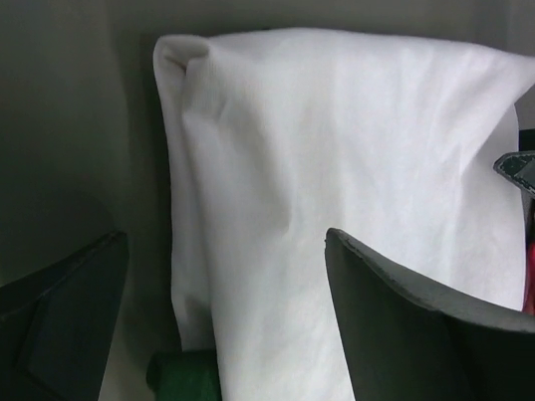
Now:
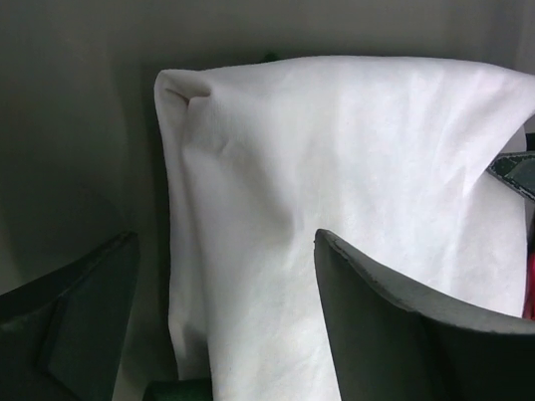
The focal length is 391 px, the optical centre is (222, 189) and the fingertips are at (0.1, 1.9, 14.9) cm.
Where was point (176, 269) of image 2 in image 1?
[177, 238]
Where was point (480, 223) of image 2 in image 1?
[478, 202]
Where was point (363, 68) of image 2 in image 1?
[355, 42]
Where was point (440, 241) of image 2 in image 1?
[439, 220]
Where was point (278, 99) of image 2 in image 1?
[274, 66]
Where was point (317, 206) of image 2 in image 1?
[315, 173]
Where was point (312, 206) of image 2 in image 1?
[310, 174]
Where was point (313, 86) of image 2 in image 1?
[308, 56]
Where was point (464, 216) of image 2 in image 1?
[461, 196]
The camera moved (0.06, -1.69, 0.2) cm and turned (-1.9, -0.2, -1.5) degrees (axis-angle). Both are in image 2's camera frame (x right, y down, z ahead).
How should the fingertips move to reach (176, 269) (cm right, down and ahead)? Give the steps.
Match in image 1: (177, 238)
Lens distortion: small
With the camera's turn undone = (177, 238) rotated by (1.9, 0.2, 1.5) degrees = (177, 224)
Shift in y = 224 - 269 = -45 px
Pixels from centre = 224 - 189 = 35 px
Depth = (focal length * move down - pixels from centre * move ahead) / shift = (391 * (-1.69) - 35 * 0.2) / (-45) = (-660.79 - 7) / (-45) = -667.79 / (-45) = 14.8 cm
Right of the camera = (x - centre x) * depth / focal length = (176 - 222) * 14.8 / 391 = -1.7 cm
Down from the camera = (y - centre y) * depth / focal length = (269 - 189) * 14.8 / 391 = 3.0 cm
Offset = (right, down, depth) - fingertips = (-1.7, 3.0, 14.8) - (0.1, 1.9, 14.9) = (-1.8, 1.1, -0.1) cm
Would the fingertips close on that exact spot? yes
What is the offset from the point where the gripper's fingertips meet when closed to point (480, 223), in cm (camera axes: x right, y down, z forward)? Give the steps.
Match in image 1: (478, 202)
Lens distortion: small
With the camera's turn undone = (478, 202) rotated by (1.9, 0.2, 1.5) degrees = (479, 196)
Shift in y = 196 - 223 = -27 px
Pixels from centre = 196 - 189 = 7 px
Depth = (focal length * move down - pixels from centre * move ahead) / shift = (391 * (-1.69) - 7 * 0.2) / (-27) = (-660.79 - 1.4) / (-27) = -662.19 / (-27) = 24.5 cm
Right of the camera ≈ 16.4 cm
Down from the camera ≈ 2.1 cm
Offset = (right, down, depth) - fingertips = (16.4, 2.1, 24.5) - (0.1, 1.9, 14.9) = (16.3, 0.2, 9.6) cm
Would the fingertips close on that exact spot? no
